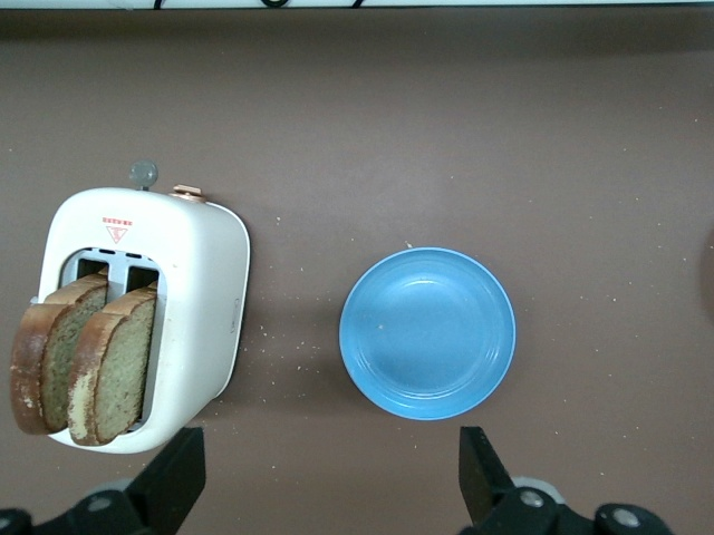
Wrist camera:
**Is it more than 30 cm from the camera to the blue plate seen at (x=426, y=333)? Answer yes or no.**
yes

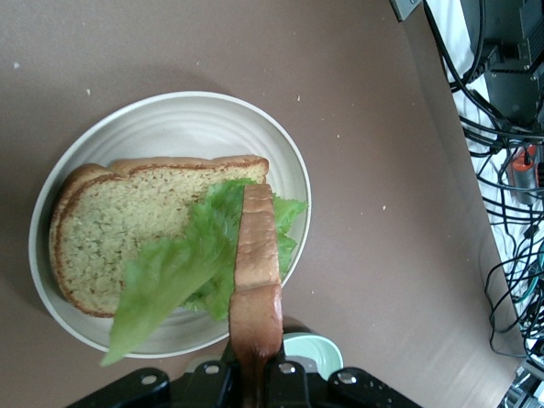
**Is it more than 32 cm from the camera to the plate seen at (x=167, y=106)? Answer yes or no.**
no

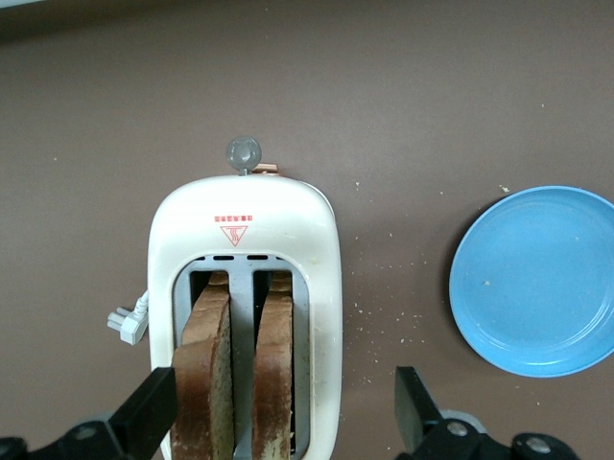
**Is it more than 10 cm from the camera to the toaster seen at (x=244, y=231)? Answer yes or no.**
yes

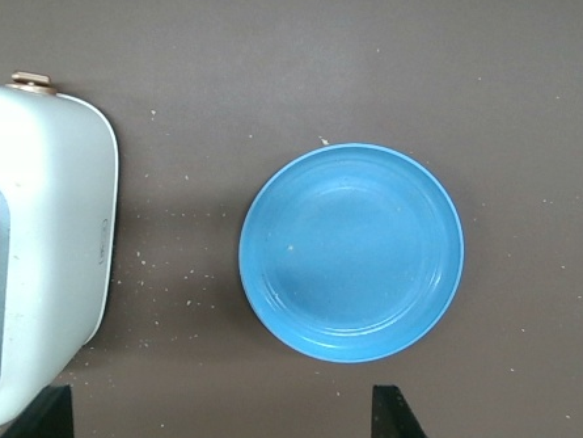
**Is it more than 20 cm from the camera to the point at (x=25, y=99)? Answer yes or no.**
yes

